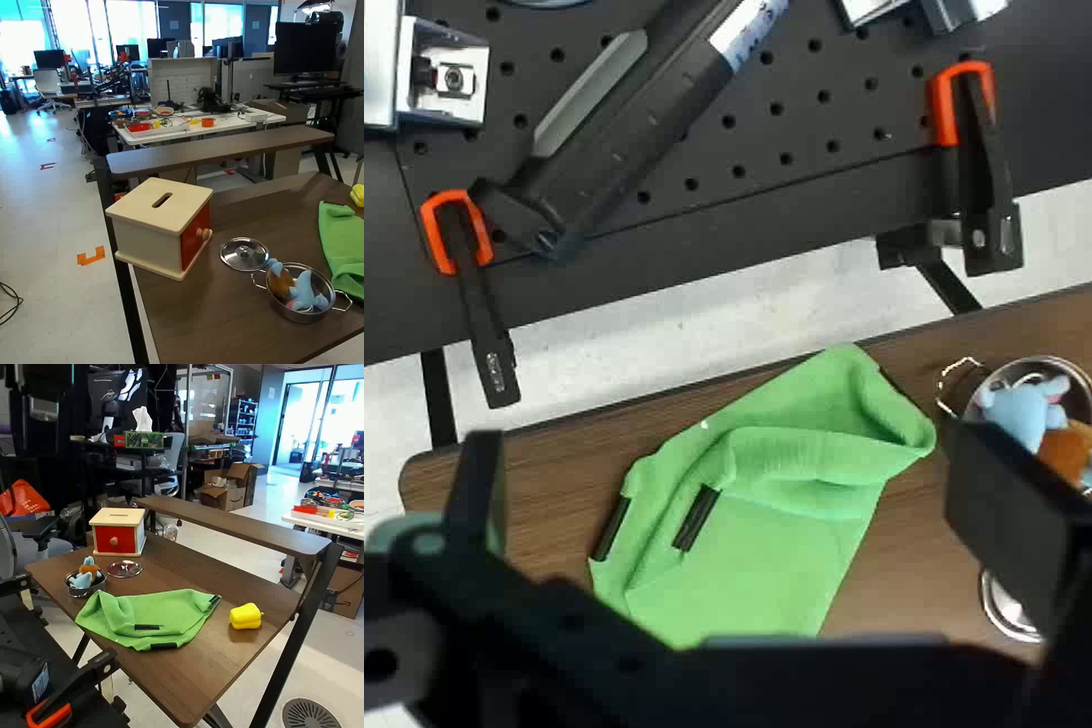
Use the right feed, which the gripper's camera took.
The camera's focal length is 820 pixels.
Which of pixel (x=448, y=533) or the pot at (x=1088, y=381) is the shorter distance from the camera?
pixel (x=448, y=533)
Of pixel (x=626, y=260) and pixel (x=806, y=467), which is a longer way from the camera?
pixel (x=806, y=467)
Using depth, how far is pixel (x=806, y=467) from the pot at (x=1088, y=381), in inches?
8.3
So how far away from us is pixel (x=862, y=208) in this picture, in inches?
19.6
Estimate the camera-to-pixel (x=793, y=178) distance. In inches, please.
19.0
